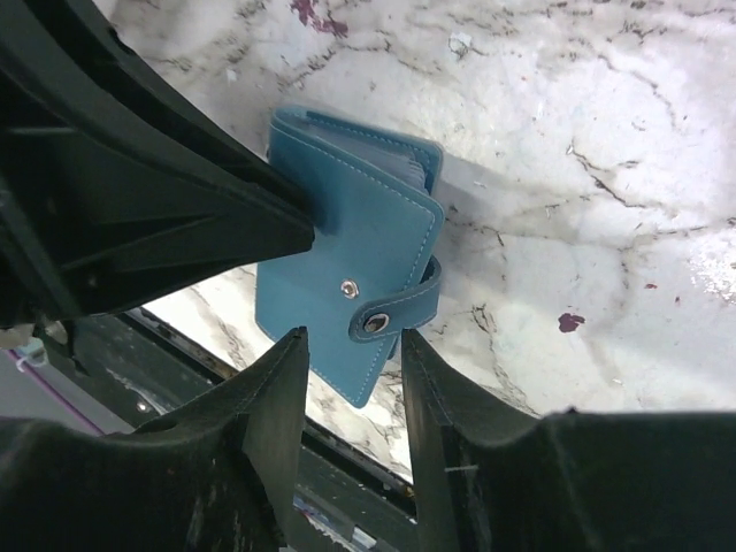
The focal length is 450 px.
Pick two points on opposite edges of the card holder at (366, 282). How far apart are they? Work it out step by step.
True span ≈ 11.4 cm
Opposite edges: (338, 390), (362, 126)
Apparent span = √((362 − 338)² + (390 − 126)²) = 265 px
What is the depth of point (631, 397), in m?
0.169
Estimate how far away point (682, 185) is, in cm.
13.3
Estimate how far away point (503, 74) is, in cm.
14.3
